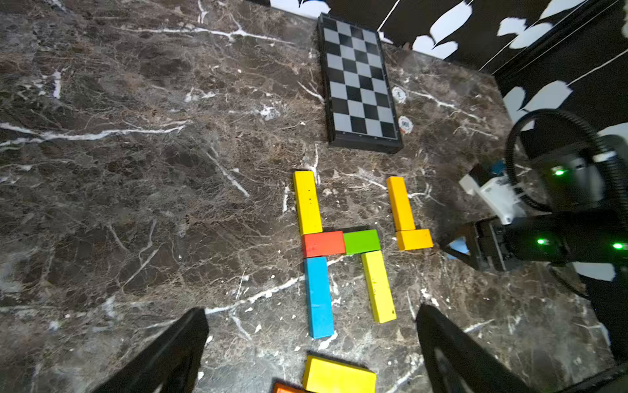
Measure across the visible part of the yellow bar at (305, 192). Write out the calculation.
Physical size ≈ 8.9 cm
Edge pixels: (302, 171), (311, 233)
Size in the image = √((311 - 302)² + (233 - 171)²) = 63 px
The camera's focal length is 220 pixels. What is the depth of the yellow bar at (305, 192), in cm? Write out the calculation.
Depth = focal length · physical size / size in the image = 220 · 8.9 / 63 = 31.1 cm
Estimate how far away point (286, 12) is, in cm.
46.2
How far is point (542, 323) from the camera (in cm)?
41.6
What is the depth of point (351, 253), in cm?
32.1
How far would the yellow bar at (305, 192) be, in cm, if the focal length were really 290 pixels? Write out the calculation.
Depth = focal length · physical size / size in the image = 290 · 8.9 / 63 = 41.0 cm
